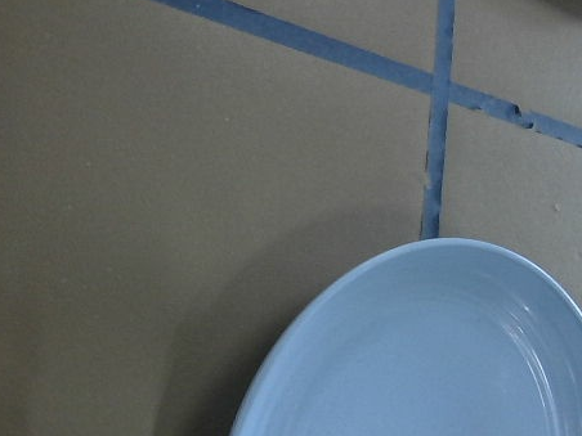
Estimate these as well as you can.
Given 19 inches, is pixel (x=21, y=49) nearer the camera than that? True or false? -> true
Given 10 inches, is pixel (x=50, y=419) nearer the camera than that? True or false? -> true
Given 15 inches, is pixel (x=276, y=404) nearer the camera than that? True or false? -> true
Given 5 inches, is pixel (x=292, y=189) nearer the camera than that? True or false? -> false
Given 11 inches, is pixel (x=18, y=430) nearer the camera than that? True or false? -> true
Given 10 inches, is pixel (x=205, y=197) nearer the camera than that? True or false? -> true
